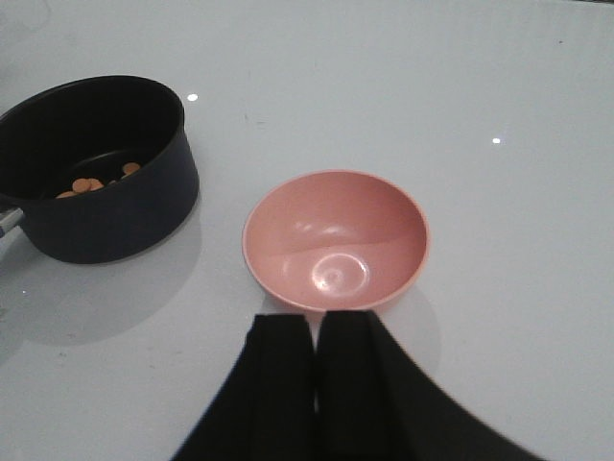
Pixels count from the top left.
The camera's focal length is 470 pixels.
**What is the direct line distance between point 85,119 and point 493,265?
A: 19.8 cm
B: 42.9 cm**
B

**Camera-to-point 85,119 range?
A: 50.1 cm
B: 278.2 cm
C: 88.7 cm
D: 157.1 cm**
A

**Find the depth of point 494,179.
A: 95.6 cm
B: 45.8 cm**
B

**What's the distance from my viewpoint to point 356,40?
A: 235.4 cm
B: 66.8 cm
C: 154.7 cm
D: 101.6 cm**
B

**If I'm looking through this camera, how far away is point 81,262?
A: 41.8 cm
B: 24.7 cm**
A

